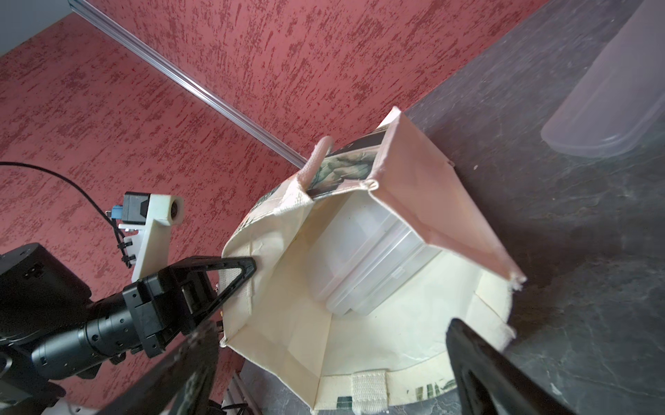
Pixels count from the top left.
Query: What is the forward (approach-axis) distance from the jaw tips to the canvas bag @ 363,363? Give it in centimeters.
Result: 10.9 cm
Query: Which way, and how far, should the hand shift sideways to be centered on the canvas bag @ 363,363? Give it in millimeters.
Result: Right by 41 mm
